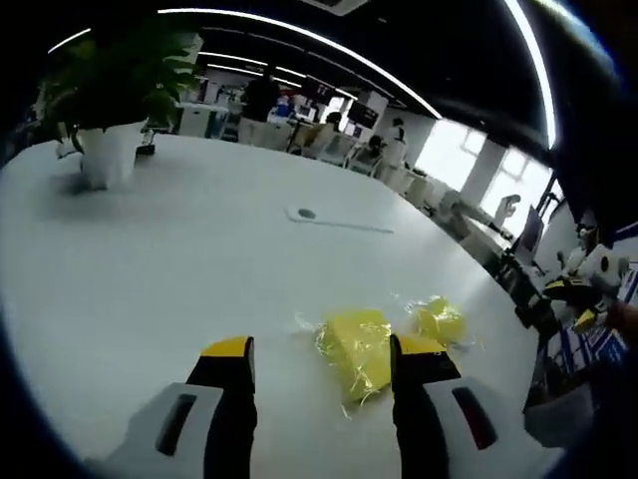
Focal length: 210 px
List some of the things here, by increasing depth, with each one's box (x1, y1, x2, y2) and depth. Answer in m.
- yellow plastic-wrapped package: [317, 309, 391, 403]; 0.179 m
- yellow plastic-wrapped package: [412, 296, 467, 345]; 0.250 m
- office chair: [302, 125, 337, 159]; 2.384 m
- office chair: [316, 133, 356, 167]; 2.565 m
- office chair: [347, 146, 383, 177]; 3.133 m

